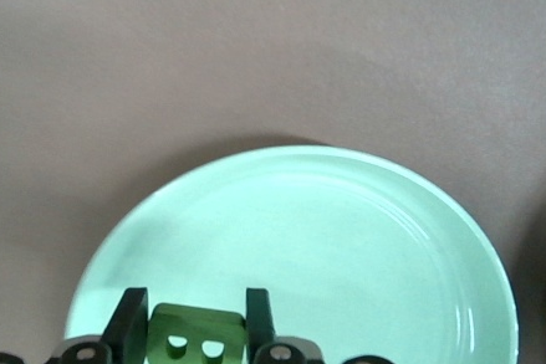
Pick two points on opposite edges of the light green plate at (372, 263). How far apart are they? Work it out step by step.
Physical size ~ 17.4 cm
Edge pixels: (119, 223), (515, 312)
Size in the image = sqrt((515 - 119)**2 + (312 - 223)**2) = 406 px
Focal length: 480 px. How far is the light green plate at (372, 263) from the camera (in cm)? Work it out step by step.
Distance = focal length * physical size / size in the image = 480 * 17.4 / 406 = 20.6 cm
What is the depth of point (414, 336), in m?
0.234
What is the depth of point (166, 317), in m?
0.150
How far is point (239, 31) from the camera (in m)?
0.209
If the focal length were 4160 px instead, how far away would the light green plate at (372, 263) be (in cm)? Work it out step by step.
Distance = focal length * physical size / size in the image = 4160 * 17.4 / 406 = 178.3 cm
